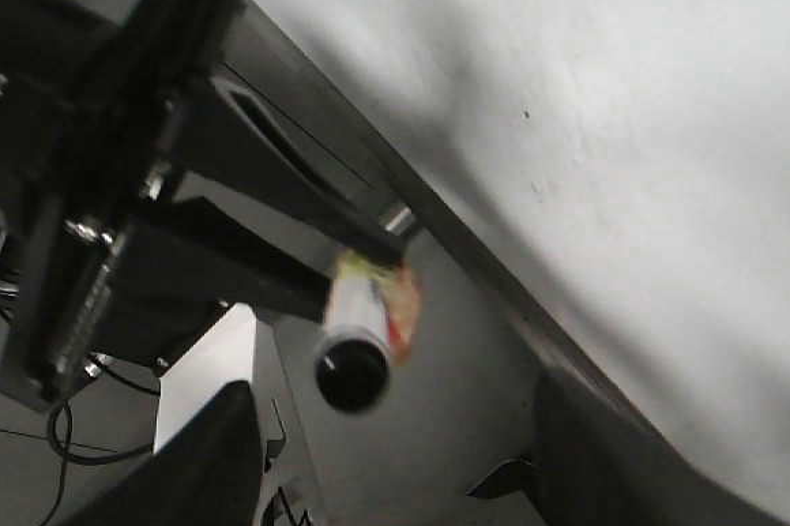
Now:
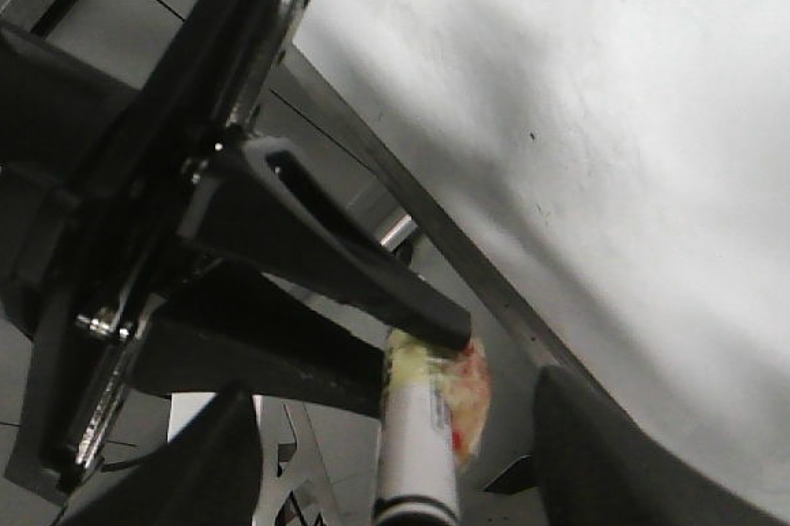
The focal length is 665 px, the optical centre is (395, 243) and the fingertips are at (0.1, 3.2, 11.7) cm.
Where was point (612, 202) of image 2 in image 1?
[604, 175]
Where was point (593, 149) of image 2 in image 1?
[585, 123]
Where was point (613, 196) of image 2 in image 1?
[606, 170]
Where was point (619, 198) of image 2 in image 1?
[611, 171]
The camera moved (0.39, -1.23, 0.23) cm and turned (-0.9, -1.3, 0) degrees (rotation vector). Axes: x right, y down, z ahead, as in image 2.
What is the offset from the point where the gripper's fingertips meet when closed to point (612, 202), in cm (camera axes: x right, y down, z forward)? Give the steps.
In image 1: (604, 175)
Lens distortion: small
Corrected for the turn = (604, 175) rotated by (0.9, 1.3, 0) degrees = (621, 164)
Disparity in y = 164 - 202 = -38 px
Pixels from centre = 164 - 243 = -79 px
Depth = (focal length * move down - pixels from centre * move ahead) / disparity = (665 * (-1.23) - (-79) * 0.23) / (-38) = (-817.95 - (-18.17)) / (-38) = -799.78 / (-38) = 21.0 cm
Right of the camera = (x - centre x) * depth / focal length = (612 - 395) * 21.0 / 665 = 6.9 cm
Down from the camera = (y - centre y) * depth / focal length = (202 - 243) * 21.0 / 665 = -1.3 cm
From the fingertips = (right, down, depth) - fingertips = (6.9, -1.3, 21.0) - (0.1, 3.2, 11.7) = (6.8, -4.5, 9.3) cm
Between the fingers? no
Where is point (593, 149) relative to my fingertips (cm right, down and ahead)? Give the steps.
In image 1: (585, 123)
Lens distortion: small
Corrected for the turn = (585, 123) rotated by (0.9, 1.3, 0) degrees = (602, 111)
Disparity in y = 111 - 149 = -38 px
Pixels from centre = 111 - 243 = -132 px
Depth = (focal length * move down - pixels from centre * move ahead) / disparity = (665 * (-1.23) - (-132) * 0.23) / (-38) = (-817.95 - (-30.36)) / (-38) = -787.59 / (-38) = 20.7 cm
Right of the camera = (x - centre x) * depth / focal length = (593 - 395) * 20.7 / 665 = 6.2 cm
Down from the camera = (y - centre y) * depth / focal length = (149 - 243) * 20.7 / 665 = -2.9 cm
From the fingertips = (right, down, depth) - fingertips = (6.2, -2.9, 20.7) - (0.1, 3.2, 11.7) = (6.1, -6.1, 9.0) cm
Between the fingers? no
